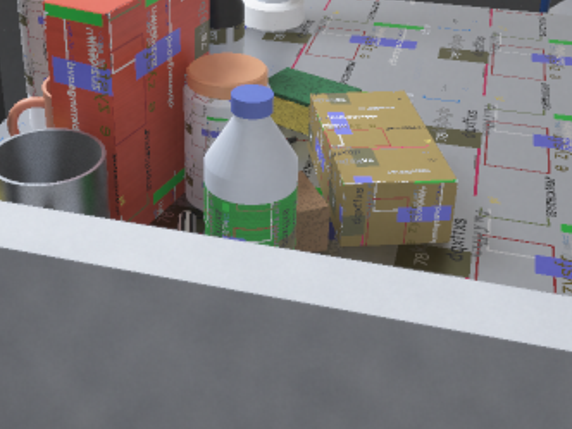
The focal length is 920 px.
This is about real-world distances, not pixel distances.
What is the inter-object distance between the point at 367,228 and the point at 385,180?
0.05 metres

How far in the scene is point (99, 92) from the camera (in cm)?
70.5

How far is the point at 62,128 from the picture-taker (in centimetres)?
74.1

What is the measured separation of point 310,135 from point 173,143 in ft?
0.53

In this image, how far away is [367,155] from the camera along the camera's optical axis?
0.80 metres

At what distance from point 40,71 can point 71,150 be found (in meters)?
0.21

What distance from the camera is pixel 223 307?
226mm

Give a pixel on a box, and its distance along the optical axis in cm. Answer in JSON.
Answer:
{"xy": [131, 71], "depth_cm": 71.6}

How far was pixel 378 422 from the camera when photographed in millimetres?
233

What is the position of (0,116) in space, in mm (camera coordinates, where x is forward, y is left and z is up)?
(1587, 503, 171)

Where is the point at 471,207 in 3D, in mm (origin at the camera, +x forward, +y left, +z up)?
(856, -167, 7)

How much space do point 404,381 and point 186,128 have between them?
0.59 metres

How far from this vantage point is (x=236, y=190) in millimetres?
645

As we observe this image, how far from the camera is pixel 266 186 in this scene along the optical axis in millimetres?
645

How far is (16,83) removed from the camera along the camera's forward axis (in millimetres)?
2755
